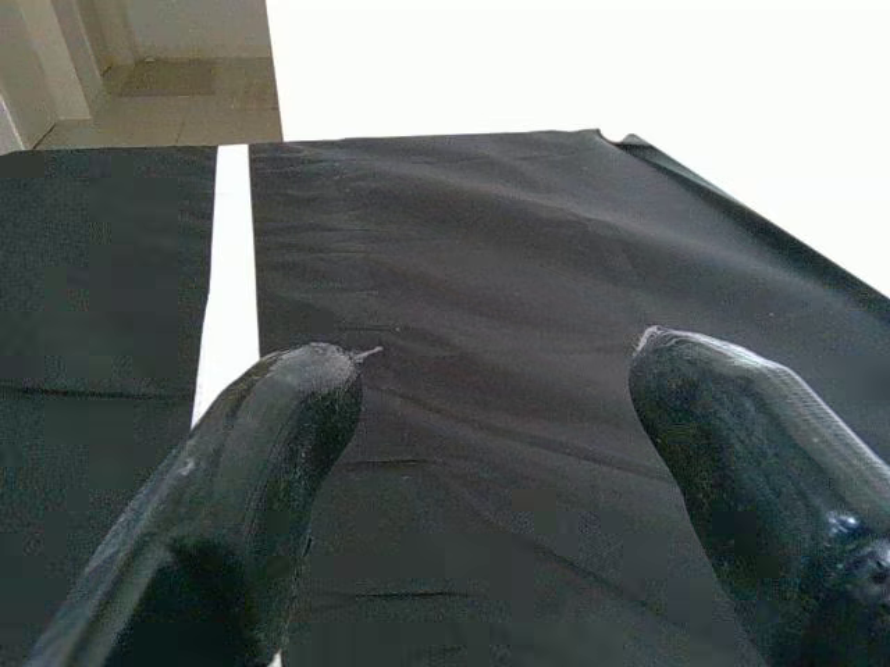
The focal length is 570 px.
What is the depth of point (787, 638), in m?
0.06
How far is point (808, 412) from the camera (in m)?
0.07
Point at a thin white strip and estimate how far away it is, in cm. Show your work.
Location: (228, 278)
Edge pixels: (208, 284), (257, 289)
Span in pixels = √((257 − 208)² + (289 − 284)²) = 49 px
Physical span ≈ 2.7 cm
Depth = focal length × physical span / span in pixels = 570 × 2.7 / 49 = 31.4 cm
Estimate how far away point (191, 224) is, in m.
0.37
